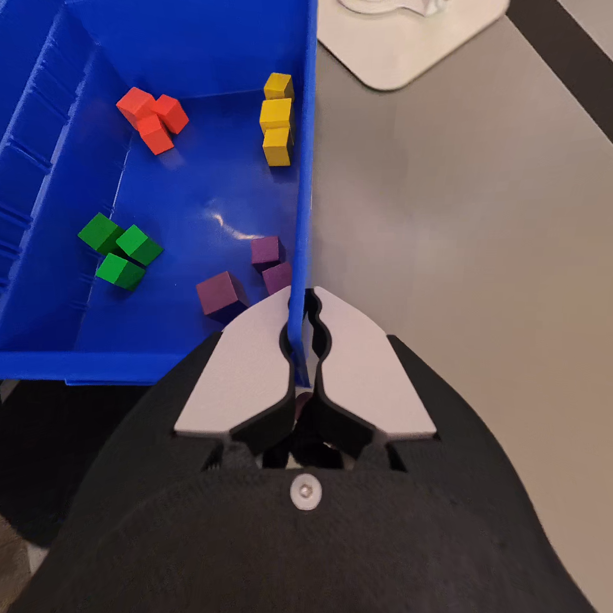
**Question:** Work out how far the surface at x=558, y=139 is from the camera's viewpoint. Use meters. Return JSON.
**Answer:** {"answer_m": 0.227}

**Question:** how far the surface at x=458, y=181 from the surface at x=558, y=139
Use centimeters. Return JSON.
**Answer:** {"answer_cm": 9.2}

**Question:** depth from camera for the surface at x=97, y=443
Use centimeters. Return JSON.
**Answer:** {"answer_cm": 19.8}

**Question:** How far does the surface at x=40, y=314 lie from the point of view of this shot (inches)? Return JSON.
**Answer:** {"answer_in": 7.4}

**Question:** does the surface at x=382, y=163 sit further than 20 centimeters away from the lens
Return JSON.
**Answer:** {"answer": true}

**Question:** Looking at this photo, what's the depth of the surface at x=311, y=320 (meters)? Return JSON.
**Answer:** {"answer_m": 0.126}

